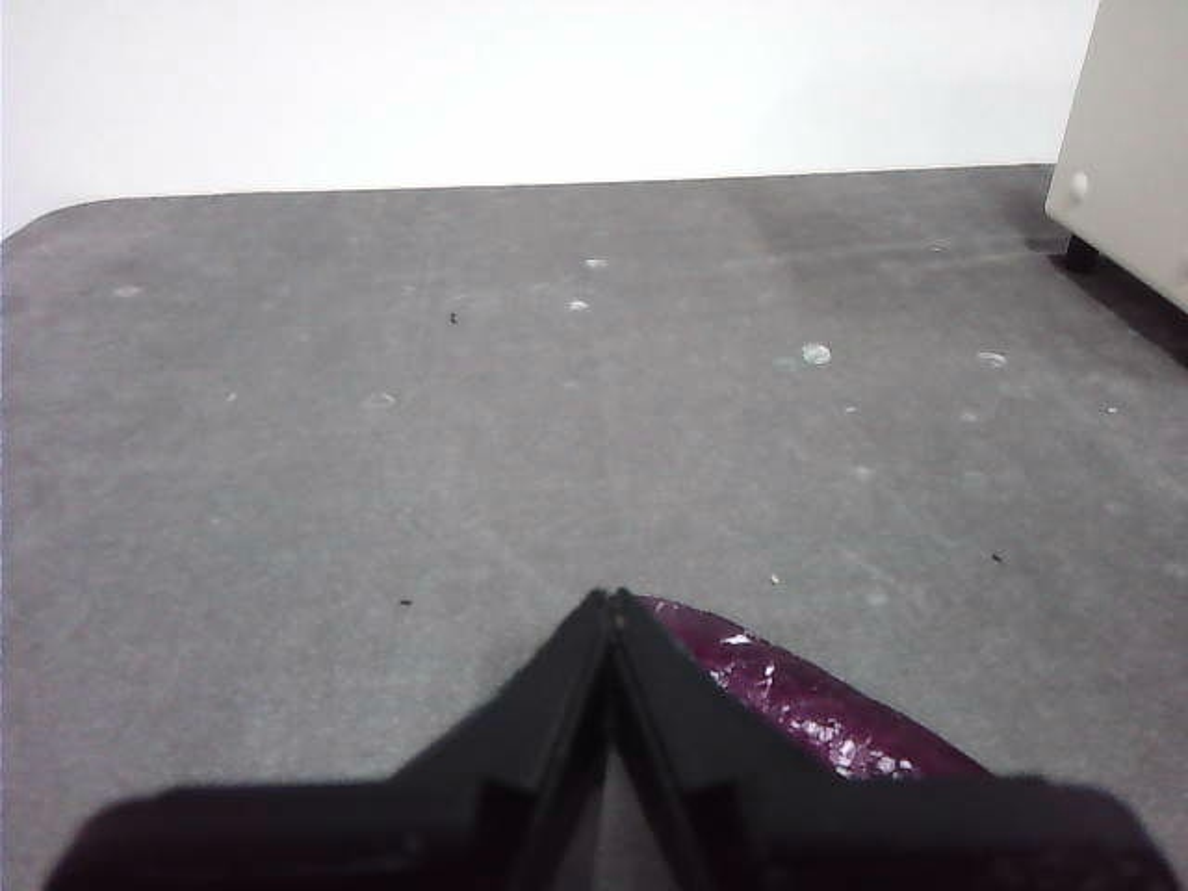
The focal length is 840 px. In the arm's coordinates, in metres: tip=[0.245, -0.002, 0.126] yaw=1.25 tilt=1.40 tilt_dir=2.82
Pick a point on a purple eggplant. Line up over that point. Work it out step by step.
Purple eggplant: pixel (797, 698)
Going straight down, the gripper lands: below the image
Error right in the image ≈ 0.046 m
Error up in the image ≈ 0.061 m
Image right, in the arm's axes = (cos(yaw), sin(yaw)) = (cos(1.25), sin(1.25)) = (0.315, 0.949)
Image up, in the arm's axes = (-sin(yaw), cos(yaw)) = (-0.949, 0.315)
Move = error right × image right + error up × image up = 0.046 × (0.315, 0.949) + 0.061 × (-0.949, 0.315) = (-0.043, 0.063) m
New position = tip + move = (0.245, -0.002) + (-0.043, 0.063) = (0.202, 0.061) m
Length of the move = √((-0.043)² + 0.063²) = 0.076 m
Lined up to begin with (within 0.02 m)? 0.076 ≥ 0.02, so no
